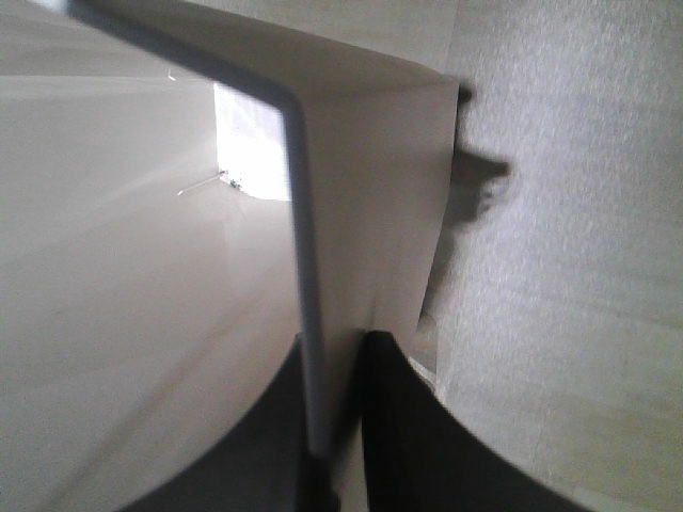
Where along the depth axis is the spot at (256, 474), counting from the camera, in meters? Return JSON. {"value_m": 0.066}
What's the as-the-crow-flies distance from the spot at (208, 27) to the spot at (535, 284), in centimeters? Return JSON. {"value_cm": 65.5}
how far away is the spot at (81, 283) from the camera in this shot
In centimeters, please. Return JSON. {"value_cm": 33.1}
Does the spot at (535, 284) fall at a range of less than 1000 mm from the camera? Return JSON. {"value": true}
